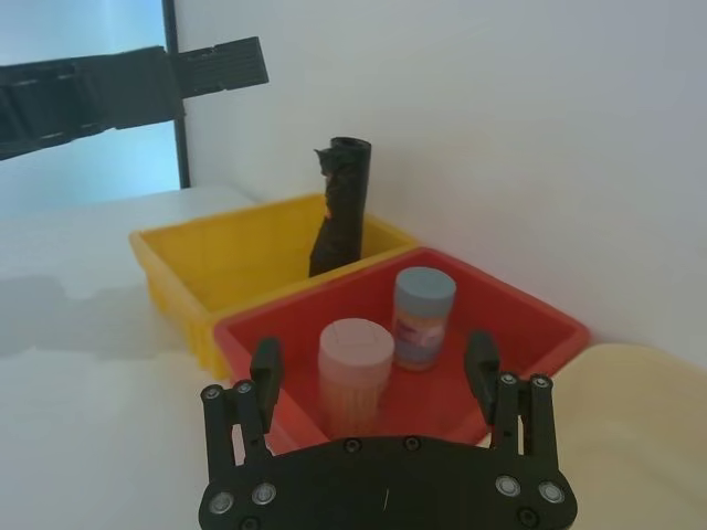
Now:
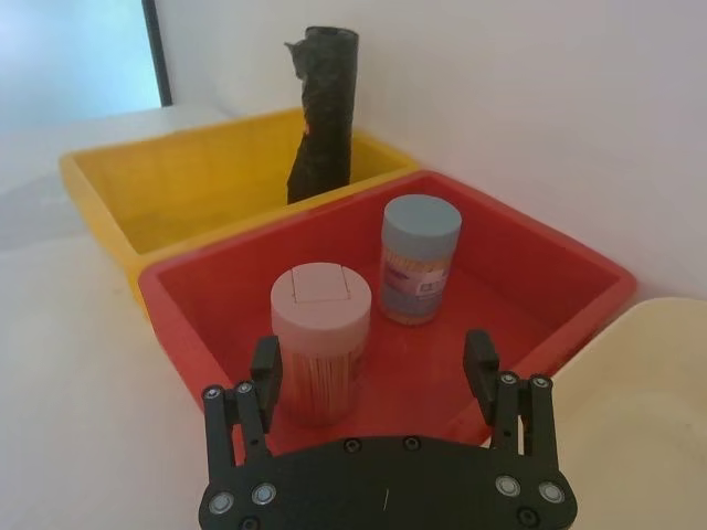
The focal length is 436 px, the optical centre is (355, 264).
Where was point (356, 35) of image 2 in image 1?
[369, 145]
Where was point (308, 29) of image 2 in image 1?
[333, 139]
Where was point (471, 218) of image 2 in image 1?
[462, 284]
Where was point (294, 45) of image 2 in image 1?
[321, 152]
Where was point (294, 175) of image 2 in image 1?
[316, 250]
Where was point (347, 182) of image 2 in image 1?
[360, 256]
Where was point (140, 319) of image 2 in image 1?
[195, 368]
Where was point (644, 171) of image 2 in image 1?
[588, 250]
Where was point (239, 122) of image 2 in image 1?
[268, 206]
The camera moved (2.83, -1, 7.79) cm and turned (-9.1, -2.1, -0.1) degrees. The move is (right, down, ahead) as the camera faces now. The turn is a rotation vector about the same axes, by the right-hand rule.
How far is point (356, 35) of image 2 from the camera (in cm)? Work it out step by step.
In image 1: (369, 145)
Lens distortion: small
With the camera's turn undone = (369, 145) rotated by (9.1, 2.1, 0.1) degrees = (387, 66)
Shift in x = 387 - 356 = 31 px
Pixels from centre = 387 - 355 = 32 px
Depth = (focal length · move right - pixels from centre · move ahead) / shift = (436 · 2.83 - 32 · 7.79) / 31 = (1233.88 - 249.28) / 31 = 984.6 / 31 = 31.8 cm
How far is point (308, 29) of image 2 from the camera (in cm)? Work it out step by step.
In image 1: (333, 139)
Lens distortion: small
With the camera's turn undone = (333, 139) rotated by (9.1, 2.1, 0.1) degrees = (348, 60)
Shift in x = 348 - 308 = 40 px
Pixels from centre = 348 - 355 = -7 px
Depth = (focal length · move right - pixels from centre · move ahead) / shift = (436 · 2.83 - (-7) · 7.79) / 40 = (1233.88 - (-54.53)) / 40 = 1288.41 / 40 = 32.2 cm
